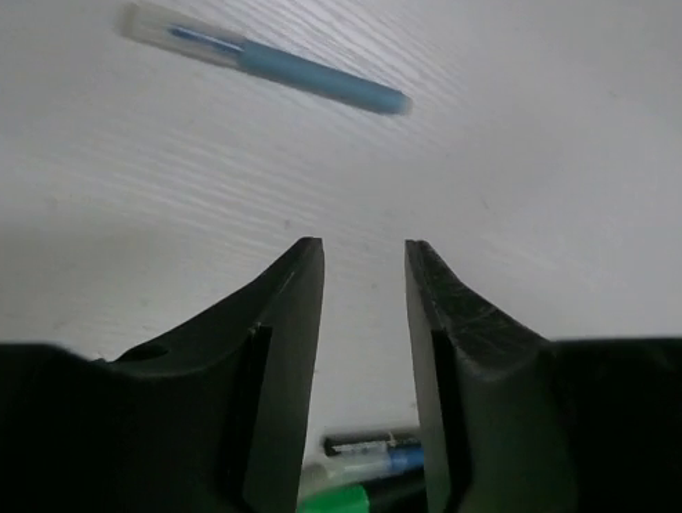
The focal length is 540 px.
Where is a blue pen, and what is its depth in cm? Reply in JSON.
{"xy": [151, 24], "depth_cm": 19.4}
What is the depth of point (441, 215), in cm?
27.9
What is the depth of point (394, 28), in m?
0.25
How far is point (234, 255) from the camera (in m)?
0.23
